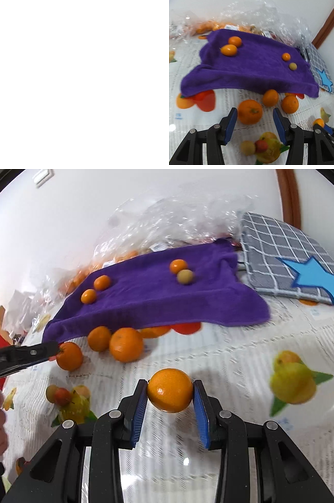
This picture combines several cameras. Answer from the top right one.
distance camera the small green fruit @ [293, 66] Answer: roughly 26.0 cm
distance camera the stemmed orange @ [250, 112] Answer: roughly 12.0 cm
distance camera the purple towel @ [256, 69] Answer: roughly 22.0 cm
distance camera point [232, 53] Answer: roughly 20.7 cm
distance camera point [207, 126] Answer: roughly 11.4 cm
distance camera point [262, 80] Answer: roughly 16.4 cm
